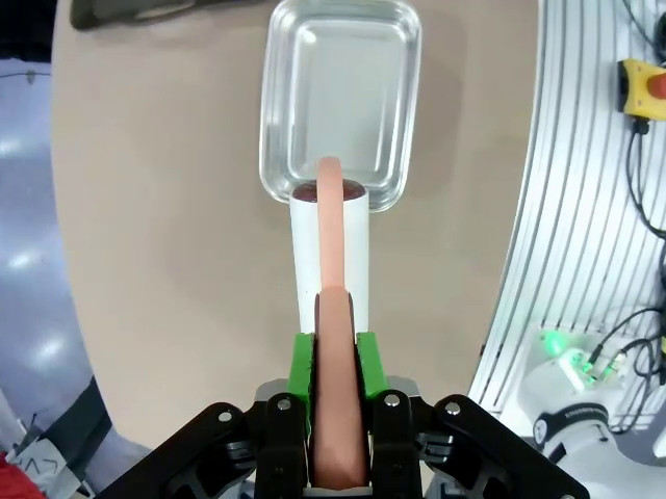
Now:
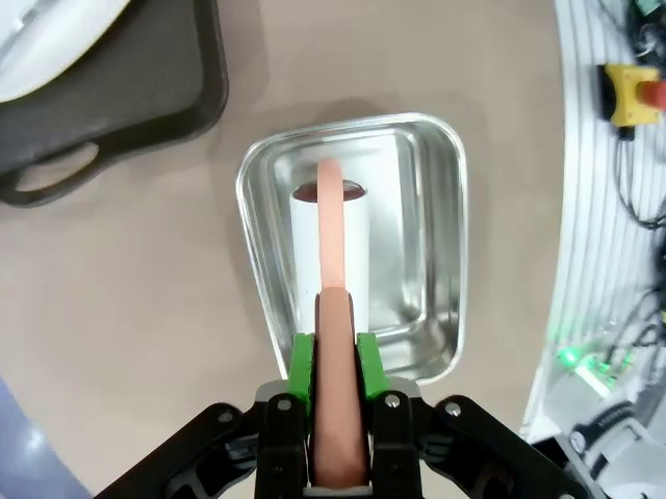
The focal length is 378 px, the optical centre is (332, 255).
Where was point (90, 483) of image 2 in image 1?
[79, 298]
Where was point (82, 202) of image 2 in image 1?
[173, 38]
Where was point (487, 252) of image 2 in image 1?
[456, 141]
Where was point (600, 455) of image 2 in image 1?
[560, 445]
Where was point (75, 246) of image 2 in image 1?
[156, 68]
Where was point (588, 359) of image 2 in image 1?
[573, 353]
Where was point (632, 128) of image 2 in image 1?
[645, 121]
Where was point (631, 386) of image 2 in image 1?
[610, 396]
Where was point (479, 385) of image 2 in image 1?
[436, 281]
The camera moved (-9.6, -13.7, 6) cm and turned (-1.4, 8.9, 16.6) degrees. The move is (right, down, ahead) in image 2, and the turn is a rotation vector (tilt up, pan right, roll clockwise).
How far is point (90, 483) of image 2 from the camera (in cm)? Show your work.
In image 1: (79, 298)
Lens distortion: too large to triangulate
Depth by eye ≈ 37.0 cm
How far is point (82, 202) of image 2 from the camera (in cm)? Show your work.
In image 1: (173, 38)
Lens distortion: too large to triangulate
Depth by eye ≈ 23.9 cm
